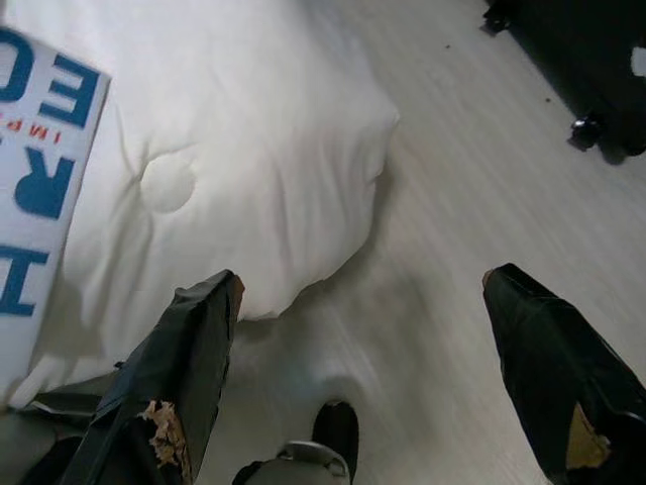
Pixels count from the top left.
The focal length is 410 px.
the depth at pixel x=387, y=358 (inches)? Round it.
about 25 inches
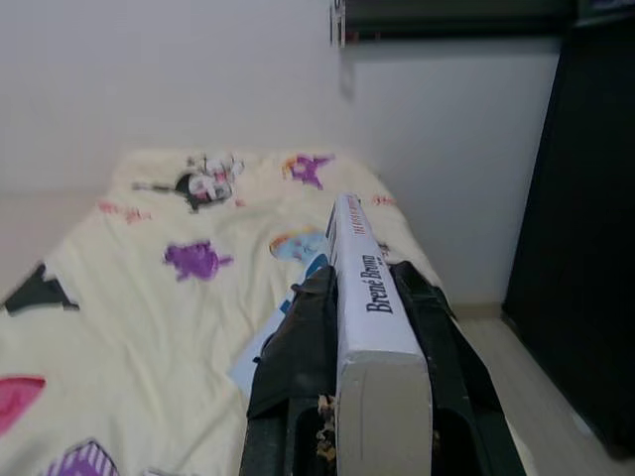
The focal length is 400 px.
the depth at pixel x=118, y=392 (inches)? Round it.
about 15 inches
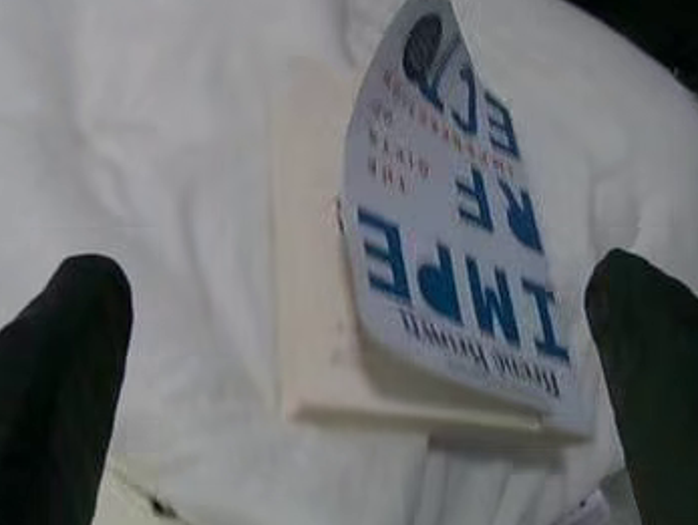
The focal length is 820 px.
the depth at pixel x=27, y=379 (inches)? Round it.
about 3 inches
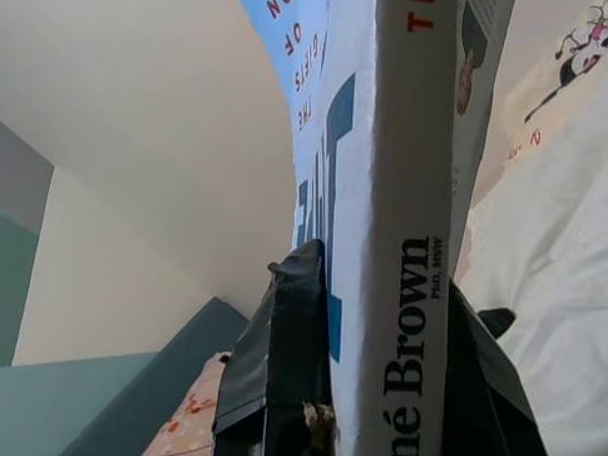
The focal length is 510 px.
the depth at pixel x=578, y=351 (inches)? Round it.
about 13 inches
